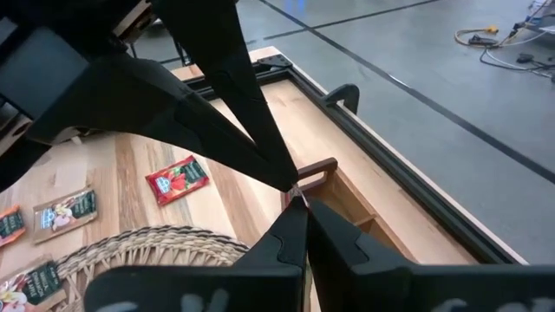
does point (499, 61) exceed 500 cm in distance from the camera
No.
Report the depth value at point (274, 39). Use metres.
2.983 m.
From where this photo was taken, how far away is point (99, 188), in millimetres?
404 mm.
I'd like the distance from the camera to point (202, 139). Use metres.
0.093 m.
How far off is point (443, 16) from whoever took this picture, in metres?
3.250 m.
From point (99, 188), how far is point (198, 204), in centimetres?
15.5 cm.
